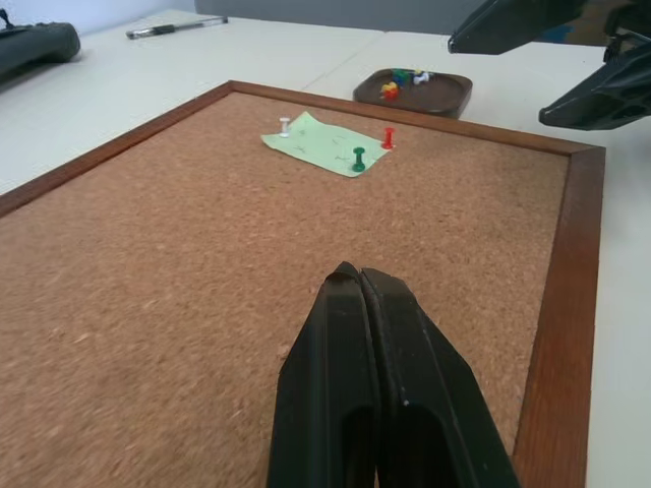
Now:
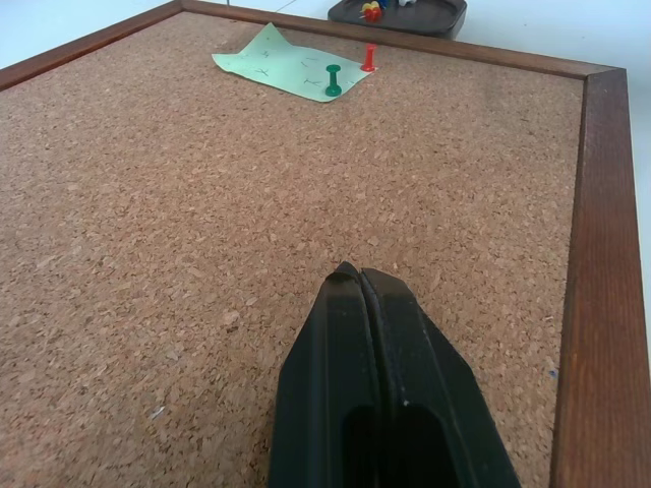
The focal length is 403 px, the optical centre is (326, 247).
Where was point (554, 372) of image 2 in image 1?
[520, 396]
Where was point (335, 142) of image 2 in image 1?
[359, 212]
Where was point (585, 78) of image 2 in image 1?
[570, 155]
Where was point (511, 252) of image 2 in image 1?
[495, 305]
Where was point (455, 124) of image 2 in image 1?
[457, 197]
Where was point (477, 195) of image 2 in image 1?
[472, 258]
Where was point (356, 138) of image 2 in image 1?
[376, 209]
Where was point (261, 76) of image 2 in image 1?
[300, 153]
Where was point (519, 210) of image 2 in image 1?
[504, 272]
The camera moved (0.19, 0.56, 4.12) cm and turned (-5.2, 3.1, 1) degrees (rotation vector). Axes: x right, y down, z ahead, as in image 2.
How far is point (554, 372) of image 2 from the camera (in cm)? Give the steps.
Same point in image 1: (520, 396)
Lens distortion: small
With the camera's turn undone = (520, 396) rotated by (5.2, -3.1, -1) degrees = (491, 350)
Shift in x = 491 − 554 = -63 px
Pixels from centre = 491 − 326 = 165 px
Depth = (focal length × move right − pixels from centre × move ahead) / shift = (403 × 0.19 − 165 × 4.12) / (-63) = (76.57 − 679.8) / (-63) = -603.23 / (-63) = 9.6 cm
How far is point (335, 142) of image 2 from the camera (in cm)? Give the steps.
Same point in image 1: (359, 212)
Lens distortion: small
With the camera's turn undone = (359, 212) rotated by (5.2, -3.1, -1) degrees = (336, 175)
Shift in y = 175 − 142 = 33 px
Pixels from centre = 175 − 247 = -72 px
Depth = (focal length × move down − pixels from centre × move ahead) / shift = (403 × 0.56 − (-72) × 4.12) / 33 = (225.68 − (-296.64)) / 33 = 522.32 / 33 = 15.8 cm
